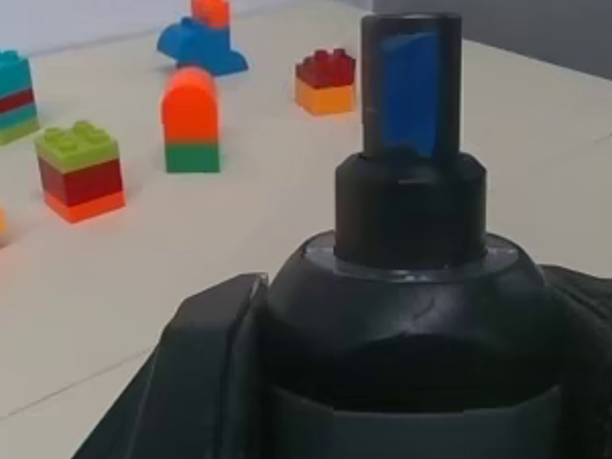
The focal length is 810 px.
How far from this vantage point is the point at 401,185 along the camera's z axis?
78 mm

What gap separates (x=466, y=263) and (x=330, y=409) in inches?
0.79

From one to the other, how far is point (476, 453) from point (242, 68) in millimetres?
546

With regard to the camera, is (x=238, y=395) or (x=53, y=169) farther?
(x=53, y=169)

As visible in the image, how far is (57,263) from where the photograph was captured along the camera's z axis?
0.365 metres

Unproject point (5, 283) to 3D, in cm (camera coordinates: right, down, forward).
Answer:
(-13.0, 2.3, 35.0)

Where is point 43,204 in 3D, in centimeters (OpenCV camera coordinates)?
(-13.4, -1.3, 41.4)

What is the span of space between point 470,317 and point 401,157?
0.057 feet

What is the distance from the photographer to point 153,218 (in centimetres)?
40.1

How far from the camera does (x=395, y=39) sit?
77mm

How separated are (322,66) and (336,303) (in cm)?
43.9

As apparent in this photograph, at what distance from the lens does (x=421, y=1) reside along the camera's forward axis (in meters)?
0.815

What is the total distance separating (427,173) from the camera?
78 mm

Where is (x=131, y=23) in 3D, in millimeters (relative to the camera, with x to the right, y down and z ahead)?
(-147, -175, 681)

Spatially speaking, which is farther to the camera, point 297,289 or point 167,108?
point 167,108

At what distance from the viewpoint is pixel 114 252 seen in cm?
37.2

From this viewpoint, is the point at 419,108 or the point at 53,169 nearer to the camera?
the point at 419,108

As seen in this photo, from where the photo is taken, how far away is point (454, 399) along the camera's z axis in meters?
0.076

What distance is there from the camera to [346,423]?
0.078 meters
